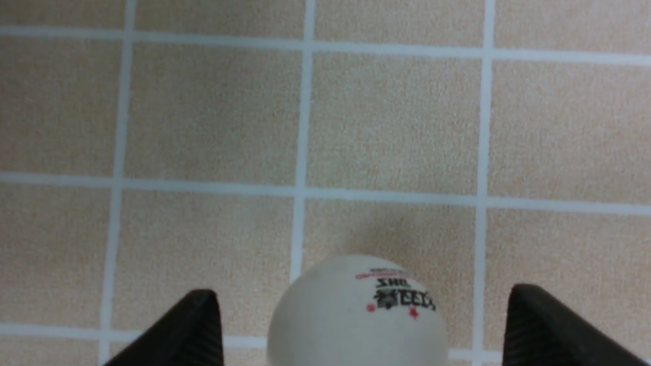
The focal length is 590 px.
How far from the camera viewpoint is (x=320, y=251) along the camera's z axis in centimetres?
15.5

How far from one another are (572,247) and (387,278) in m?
0.06

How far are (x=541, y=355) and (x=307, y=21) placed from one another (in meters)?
0.10

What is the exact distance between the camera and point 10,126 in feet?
0.52

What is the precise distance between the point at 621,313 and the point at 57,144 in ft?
0.50

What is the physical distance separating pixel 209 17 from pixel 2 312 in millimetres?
93

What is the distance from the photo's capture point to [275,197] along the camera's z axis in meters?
0.16

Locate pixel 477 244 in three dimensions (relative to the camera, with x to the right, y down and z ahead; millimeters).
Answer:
(40, 16, 154)

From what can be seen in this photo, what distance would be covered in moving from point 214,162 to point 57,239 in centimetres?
4.5

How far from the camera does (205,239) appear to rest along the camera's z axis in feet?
0.51

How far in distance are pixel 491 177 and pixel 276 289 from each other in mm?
63

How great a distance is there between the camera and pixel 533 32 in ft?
0.52

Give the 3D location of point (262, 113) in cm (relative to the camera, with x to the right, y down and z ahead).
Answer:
(-1.7, -1.8, 15.7)

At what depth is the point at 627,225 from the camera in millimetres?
153

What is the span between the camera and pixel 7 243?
0.16 m

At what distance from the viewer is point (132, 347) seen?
0.09 m

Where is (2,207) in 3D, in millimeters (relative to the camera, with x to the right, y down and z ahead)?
(-83, 6, 157)

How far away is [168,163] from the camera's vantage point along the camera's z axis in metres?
0.16
